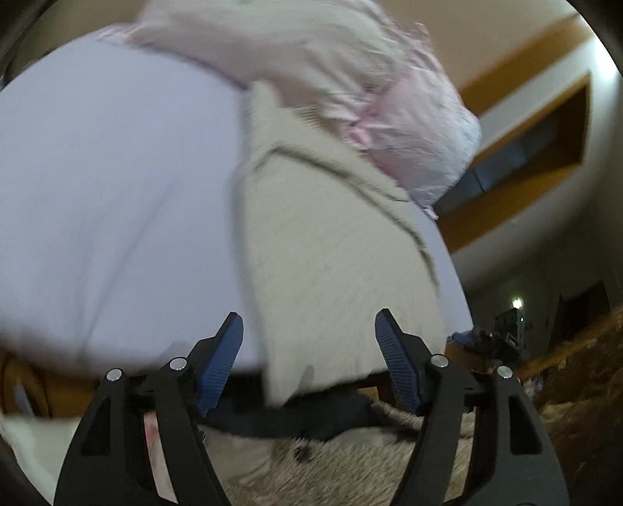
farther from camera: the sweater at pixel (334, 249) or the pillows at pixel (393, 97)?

The pillows

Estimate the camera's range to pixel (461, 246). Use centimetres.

Approx. 165.0 cm

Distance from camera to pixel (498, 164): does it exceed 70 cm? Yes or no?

Yes

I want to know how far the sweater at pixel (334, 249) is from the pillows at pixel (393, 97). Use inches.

Approx. 17.8 in

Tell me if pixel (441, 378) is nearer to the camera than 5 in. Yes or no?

Yes

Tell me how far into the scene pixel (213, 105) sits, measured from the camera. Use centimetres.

Approx. 26.9 cm

